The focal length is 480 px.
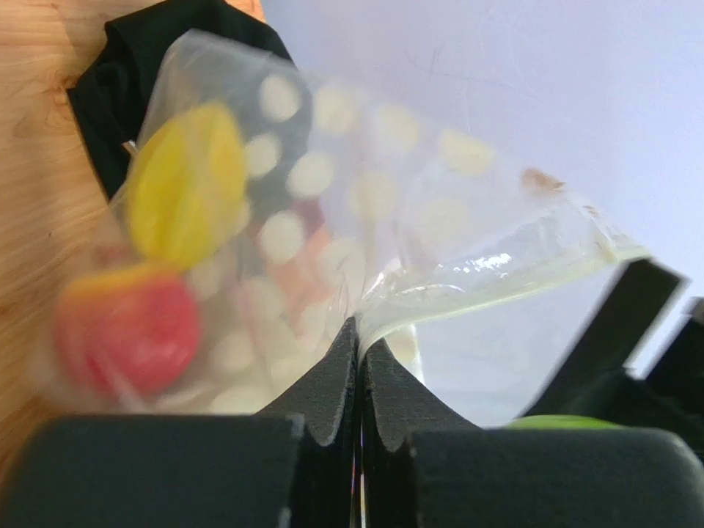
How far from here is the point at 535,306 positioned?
0.750 meters

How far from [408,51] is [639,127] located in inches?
12.79

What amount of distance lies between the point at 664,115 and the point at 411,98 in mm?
332

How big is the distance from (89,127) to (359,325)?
0.302 meters

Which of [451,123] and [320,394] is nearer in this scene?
[320,394]

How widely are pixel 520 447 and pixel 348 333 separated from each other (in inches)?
3.92

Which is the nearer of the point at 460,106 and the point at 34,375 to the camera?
the point at 34,375

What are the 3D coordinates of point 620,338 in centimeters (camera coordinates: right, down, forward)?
(11.3, 3.1, 19.6)

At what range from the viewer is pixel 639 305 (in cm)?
19.5

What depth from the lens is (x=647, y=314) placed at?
193 millimetres

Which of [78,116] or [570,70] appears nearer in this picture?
[78,116]

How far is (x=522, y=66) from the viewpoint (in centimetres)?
62.7

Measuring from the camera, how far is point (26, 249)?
29.7 cm

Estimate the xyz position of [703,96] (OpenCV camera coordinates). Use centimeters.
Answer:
(44.1, -21.0, 58.3)

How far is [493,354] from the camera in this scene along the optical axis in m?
0.798

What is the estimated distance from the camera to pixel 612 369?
0.196 metres

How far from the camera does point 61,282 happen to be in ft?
1.039

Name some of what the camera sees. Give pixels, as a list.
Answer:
- zip-top bag [414,209]
